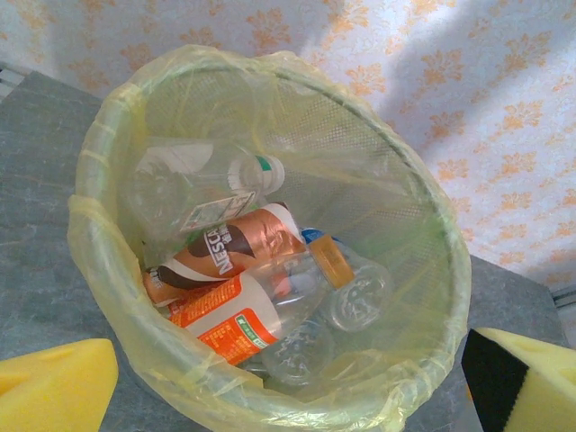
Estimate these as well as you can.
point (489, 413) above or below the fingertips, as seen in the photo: Below
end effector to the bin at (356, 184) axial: 253 millimeters
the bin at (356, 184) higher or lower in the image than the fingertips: Higher
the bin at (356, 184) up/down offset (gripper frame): Down: 49 millimeters
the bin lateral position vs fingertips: Right: 65 millimeters
